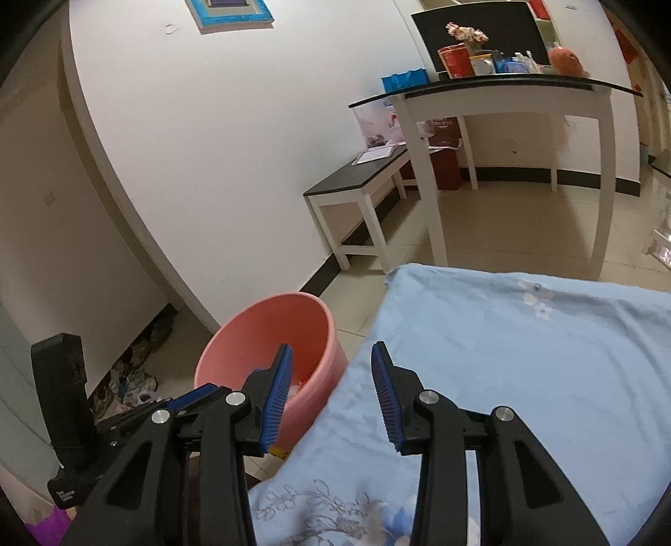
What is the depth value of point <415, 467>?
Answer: 176 millimeters
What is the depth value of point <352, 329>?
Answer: 1010 millimeters
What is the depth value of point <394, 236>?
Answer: 1435 millimeters
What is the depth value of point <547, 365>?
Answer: 183 millimeters
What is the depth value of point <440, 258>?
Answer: 890 millimeters
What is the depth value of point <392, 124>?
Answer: 1446 millimeters
